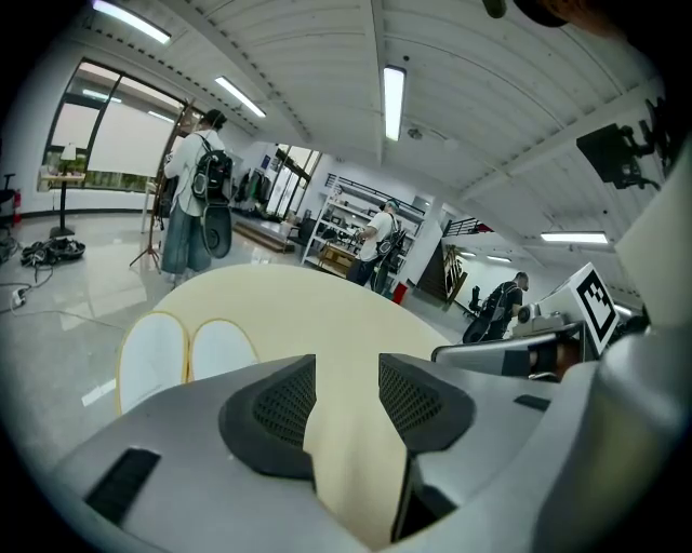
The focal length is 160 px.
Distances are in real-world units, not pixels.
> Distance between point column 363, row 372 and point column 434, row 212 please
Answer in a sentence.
The segment joining point column 363, row 372 and point column 434, row 212 has a length of 12.7 feet.
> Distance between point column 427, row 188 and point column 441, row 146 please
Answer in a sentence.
The segment joining point column 427, row 188 and point column 441, row 146 has a length of 4.1 feet.
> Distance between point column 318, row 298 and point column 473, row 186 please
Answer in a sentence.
The segment joining point column 318, row 298 and point column 473, row 186 has a length of 12.0 feet.
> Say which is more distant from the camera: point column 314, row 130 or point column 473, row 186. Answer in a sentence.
Comparing point column 473, row 186 and point column 314, row 130, the more distant object is point column 314, row 130.
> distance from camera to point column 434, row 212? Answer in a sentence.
The camera is separated from point column 434, row 212 by 10.7 feet.
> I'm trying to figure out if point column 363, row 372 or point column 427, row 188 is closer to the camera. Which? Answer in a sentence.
Between point column 363, row 372 and point column 427, row 188, the one more in the foreground is point column 363, row 372.
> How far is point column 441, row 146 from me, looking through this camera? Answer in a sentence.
In camera coordinates, point column 441, row 146 has a depth of 6.5 feet.
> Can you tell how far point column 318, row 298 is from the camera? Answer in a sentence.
The depth of point column 318, row 298 is 1.9 feet.
